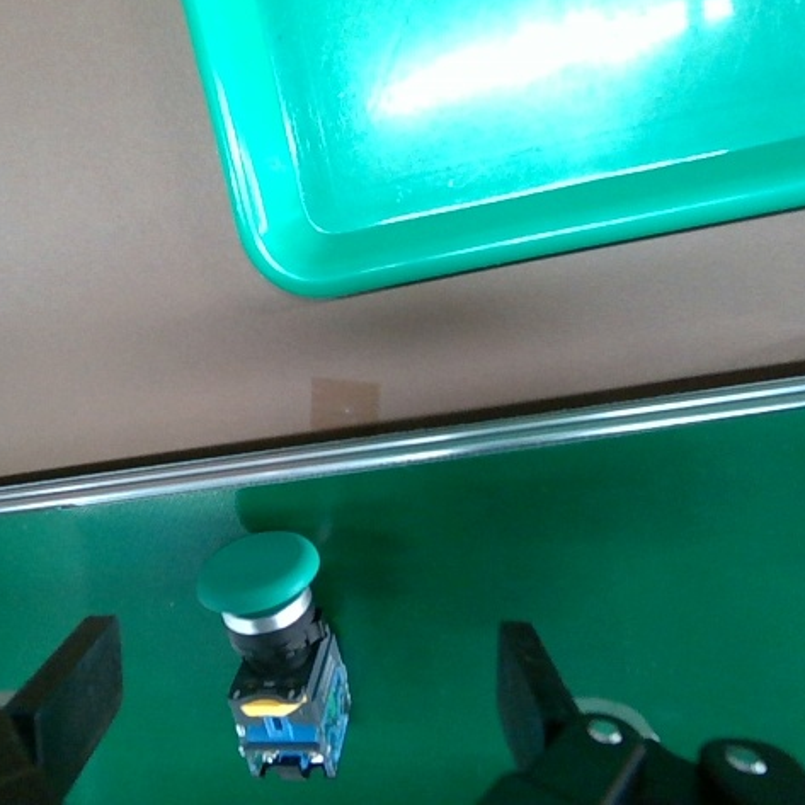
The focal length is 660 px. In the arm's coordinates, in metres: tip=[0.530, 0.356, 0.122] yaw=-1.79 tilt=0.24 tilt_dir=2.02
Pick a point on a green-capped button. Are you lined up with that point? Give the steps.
Green-capped button: at (257, 574)
Going straight down, the gripper lands at: (355, 536)
Gap right in the image: about -0.028 m
Gap up in the image: about -0.005 m
Image right, in the arm's axes = (cos(yaw), sin(yaw)) = (cos(-1.79), sin(-1.79)) = (-0.217, -0.976)
Image up, in the arm's axes = (-sin(yaw), cos(yaw)) = (0.976, -0.217)
Move = gap right * image right + gap up * image up = -0.028 * (-0.217, -0.976) + (-0.005) * (0.976, -0.217) = (0.001, 0.028) m
New position = tip + move = (0.530, 0.356) + (0.001, 0.028) = (0.531, 0.384) m
Length of the move = sqrt(0.001^2 + 0.028^2) = 0.028 m
Lined up (within 0.02 m)? 0.028 >= 0.02, so no
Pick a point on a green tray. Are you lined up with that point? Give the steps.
Green tray: at (412, 137)
Going straight down, the gripper lands at: (355, 536)
Gap right in the image: about 0.012 m
Gap up in the image: about 0.131 m
Image right, in the arm's axes = (cos(yaw), sin(yaw)) = (cos(-1.79), sin(-1.79)) = (-0.217, -0.976)
Image up, in the arm's axes = (-sin(yaw), cos(yaw)) = (0.976, -0.217)
Move = gap right * image right + gap up * image up = 0.012 * (-0.217, -0.976) + 0.131 * (0.976, -0.217) = (0.125, -0.040) m
New position = tip + move = (0.530, 0.356) + (0.125, -0.040) = (0.655, 0.316) m
Length of the move = sqrt(0.125^2 + (-0.040)^2) = 0.131 m
Lined up (within 0.02 m)? 0.131 >= 0.02, so no
